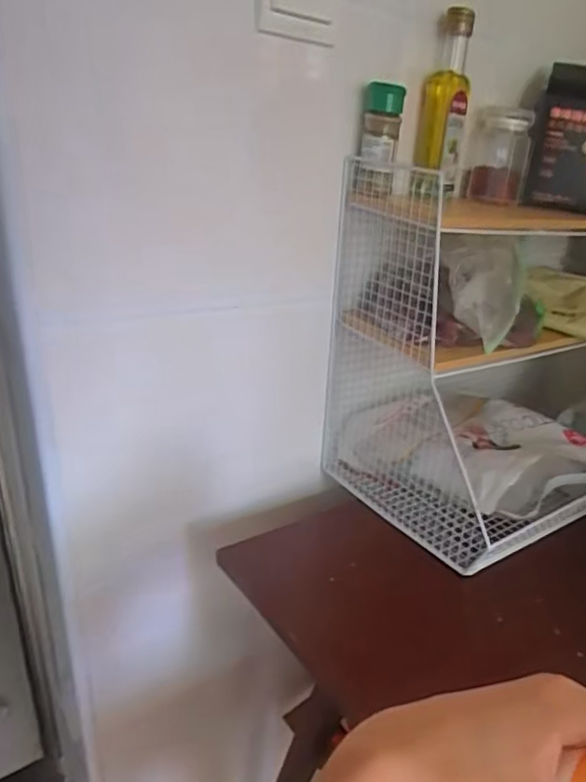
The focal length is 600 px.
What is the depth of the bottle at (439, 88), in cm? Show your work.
Edges: (468, 7), (444, 192)
Actual span ~ 21.1 cm
Span in the image = sqrt((468 - 444)**2 + (192 - 7)**2) = 187 px
Depth = focal length * actual span / span in the image = 600 * 21.1 / 187 = 67.7 cm
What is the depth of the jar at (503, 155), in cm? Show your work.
Edges: (506, 107), (490, 203)
Actual span ~ 11.9 cm
Span in the image = sqrt((506 - 490)**2 + (203 - 107)**2) = 97 px
Depth = focal length * actual span / span in the image = 600 * 11.9 / 97 = 73.6 cm
